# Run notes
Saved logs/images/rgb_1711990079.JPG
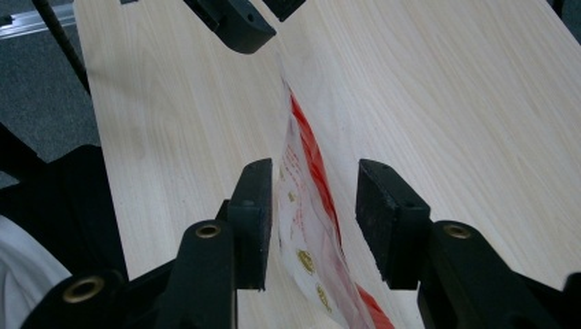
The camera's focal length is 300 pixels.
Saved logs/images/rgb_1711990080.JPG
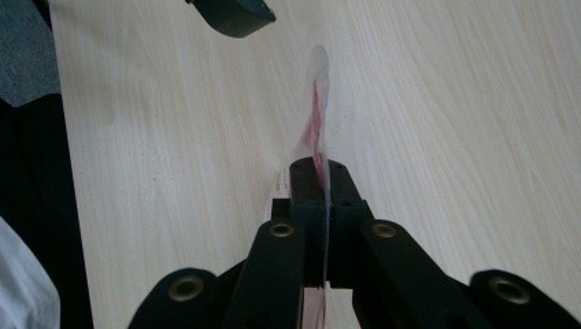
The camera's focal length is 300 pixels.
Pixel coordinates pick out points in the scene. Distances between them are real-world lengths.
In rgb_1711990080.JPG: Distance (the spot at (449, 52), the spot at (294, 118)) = 183mm
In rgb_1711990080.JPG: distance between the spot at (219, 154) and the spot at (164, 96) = 75mm
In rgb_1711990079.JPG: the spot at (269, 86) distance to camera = 343mm
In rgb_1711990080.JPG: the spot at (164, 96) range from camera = 276mm
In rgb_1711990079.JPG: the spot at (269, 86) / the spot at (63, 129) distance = 953mm
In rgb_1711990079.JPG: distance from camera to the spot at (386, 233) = 77mm
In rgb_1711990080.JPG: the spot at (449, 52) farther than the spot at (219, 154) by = 42mm
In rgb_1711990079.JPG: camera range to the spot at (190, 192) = 303mm
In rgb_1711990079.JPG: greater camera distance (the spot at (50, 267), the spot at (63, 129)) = The spot at (63, 129)
